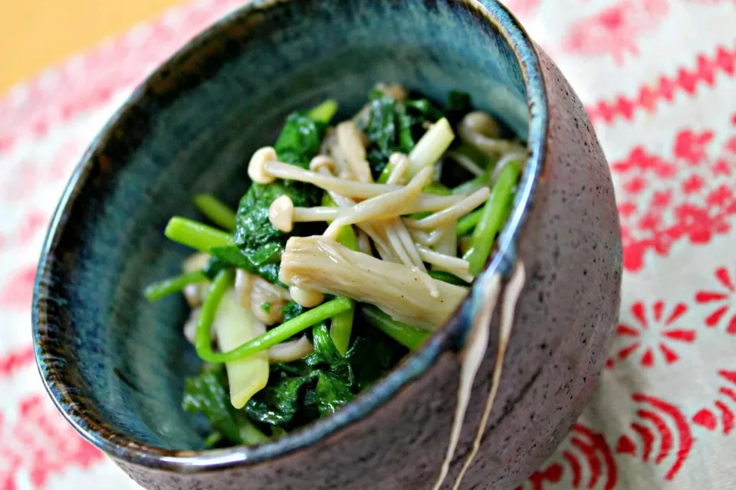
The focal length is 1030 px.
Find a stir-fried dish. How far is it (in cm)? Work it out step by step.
Location: (336, 256)
Edges: (185, 409), (480, 112)
Span in the image = √((480 − 185)² + (409 − 112)²) = 419 px
Real span ≈ 8.0 cm
Distance from the camera = focal length × real span ÷ span in the image = 1030 × 8.0 ÷ 419 = 19.7 cm
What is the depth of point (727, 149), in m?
0.224
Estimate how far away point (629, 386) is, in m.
0.202
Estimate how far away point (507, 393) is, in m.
0.156
